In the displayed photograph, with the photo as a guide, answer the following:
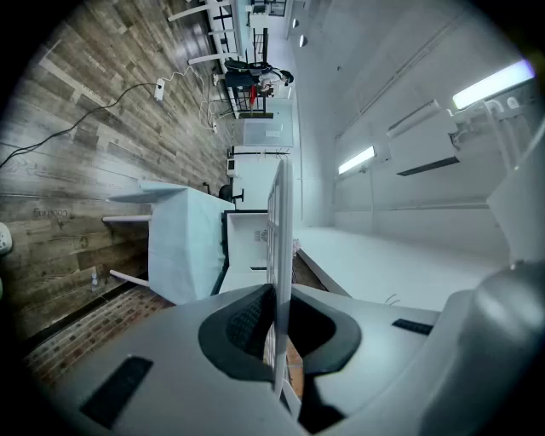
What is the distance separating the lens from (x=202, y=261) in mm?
547

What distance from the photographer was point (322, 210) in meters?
3.449

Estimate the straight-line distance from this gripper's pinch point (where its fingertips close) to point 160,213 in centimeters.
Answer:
59.8

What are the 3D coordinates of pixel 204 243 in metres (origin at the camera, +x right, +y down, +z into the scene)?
(-0.347, 0.125, 0.589)

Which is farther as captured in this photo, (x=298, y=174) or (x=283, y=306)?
(x=298, y=174)

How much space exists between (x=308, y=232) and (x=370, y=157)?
5.835 ft

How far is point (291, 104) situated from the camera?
3566mm

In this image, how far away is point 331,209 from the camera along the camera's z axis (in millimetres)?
3446

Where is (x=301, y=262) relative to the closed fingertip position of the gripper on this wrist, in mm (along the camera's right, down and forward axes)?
(255, 383, 1118)

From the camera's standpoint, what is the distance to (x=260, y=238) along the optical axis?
3.476 feet

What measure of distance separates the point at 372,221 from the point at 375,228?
13.6 cm

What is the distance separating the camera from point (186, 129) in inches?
53.20

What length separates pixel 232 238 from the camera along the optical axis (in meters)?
0.899

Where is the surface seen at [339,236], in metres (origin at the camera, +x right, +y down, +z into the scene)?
(1.055, 0.283, 1.955)

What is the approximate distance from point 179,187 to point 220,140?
3021 millimetres

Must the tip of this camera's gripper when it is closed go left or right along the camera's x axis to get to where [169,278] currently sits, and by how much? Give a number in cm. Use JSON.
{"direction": "left", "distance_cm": 47.6}

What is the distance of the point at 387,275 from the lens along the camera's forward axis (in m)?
0.569

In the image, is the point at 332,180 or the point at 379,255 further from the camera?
the point at 332,180

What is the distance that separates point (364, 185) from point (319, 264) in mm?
2243

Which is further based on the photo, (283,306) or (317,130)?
(317,130)

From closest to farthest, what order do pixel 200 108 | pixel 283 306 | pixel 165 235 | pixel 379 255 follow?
pixel 283 306, pixel 165 235, pixel 379 255, pixel 200 108

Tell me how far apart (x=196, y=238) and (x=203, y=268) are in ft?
0.529

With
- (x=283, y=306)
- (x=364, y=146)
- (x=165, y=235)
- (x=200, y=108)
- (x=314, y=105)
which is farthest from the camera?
(x=314, y=105)

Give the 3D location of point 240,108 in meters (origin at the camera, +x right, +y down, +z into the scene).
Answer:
(-1.089, -3.550, 3.305)

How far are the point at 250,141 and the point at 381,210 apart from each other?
3.820m

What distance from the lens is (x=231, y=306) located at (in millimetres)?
66

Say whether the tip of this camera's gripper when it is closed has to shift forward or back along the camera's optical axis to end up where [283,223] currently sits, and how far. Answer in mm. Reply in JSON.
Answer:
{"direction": "back", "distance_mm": 28}
